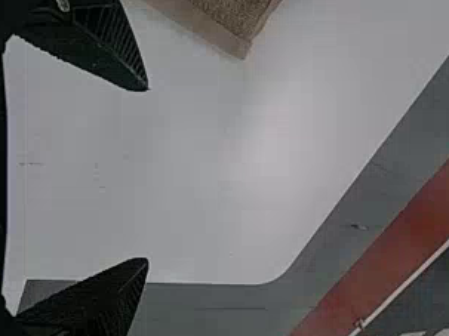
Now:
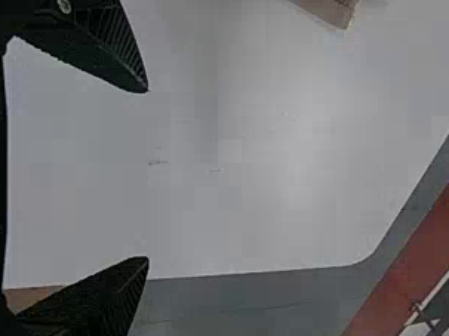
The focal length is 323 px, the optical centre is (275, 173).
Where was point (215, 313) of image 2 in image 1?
[155, 306]
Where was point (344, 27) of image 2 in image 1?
[243, 57]
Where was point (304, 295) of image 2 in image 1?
[249, 299]
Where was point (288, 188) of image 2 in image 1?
[181, 205]
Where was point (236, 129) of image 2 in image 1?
[118, 141]
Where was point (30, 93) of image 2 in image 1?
out of view
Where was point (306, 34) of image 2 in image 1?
[196, 57]
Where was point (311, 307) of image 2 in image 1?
[256, 311]
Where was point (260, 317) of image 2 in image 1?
[201, 316]
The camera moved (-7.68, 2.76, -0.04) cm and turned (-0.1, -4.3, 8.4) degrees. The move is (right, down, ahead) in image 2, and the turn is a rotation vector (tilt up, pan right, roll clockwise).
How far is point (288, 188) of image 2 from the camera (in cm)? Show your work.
Match in image 1: (181, 205)
Lens distortion: small
Corrected for the turn = (181, 205) rotated by (0.1, 4.3, -8.4) degrees = (212, 215)
Parallax in x = 212 - 288 = -76 px
Pixels from centre = 212 - 275 = -63 px
Depth = (focal length * move right - pixels from centre * move ahead) / parallax = (323 * (-7.68) - (-63) * (-0.04)) / (-76) = (-2480.64 - 2.52) / (-76) = -2483.16 / (-76) = 32.7 cm
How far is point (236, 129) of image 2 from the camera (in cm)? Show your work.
Match in image 1: (118, 141)
Lens distortion: small
Corrected for the turn = (118, 141) rotated by (0.1, 4.3, -8.4) degrees = (144, 162)
Parallax in x = 144 - 236 = -92 px
Pixels from centre = 144 - 275 = -131 px
Depth = (focal length * move right - pixels from centre * move ahead) / parallax = (323 * (-7.68) - (-131) * (-0.04)) / (-92) = (-2480.64 - 5.24) / (-92) = -2485.88 / (-92) = 27.0 cm
